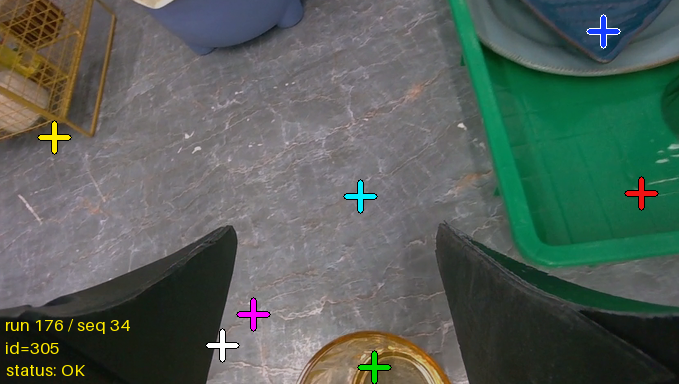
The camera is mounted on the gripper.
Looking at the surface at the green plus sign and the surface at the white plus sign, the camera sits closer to the surface at the green plus sign.
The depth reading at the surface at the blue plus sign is 25 centimeters.
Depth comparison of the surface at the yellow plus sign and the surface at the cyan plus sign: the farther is the surface at the yellow plus sign.
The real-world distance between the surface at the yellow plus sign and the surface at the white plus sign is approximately 38 centimeters.
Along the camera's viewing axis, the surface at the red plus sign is 24 centimeters out.
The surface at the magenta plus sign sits 29 centimeters from the camera.
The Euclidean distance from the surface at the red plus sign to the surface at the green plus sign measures 22 centimeters.
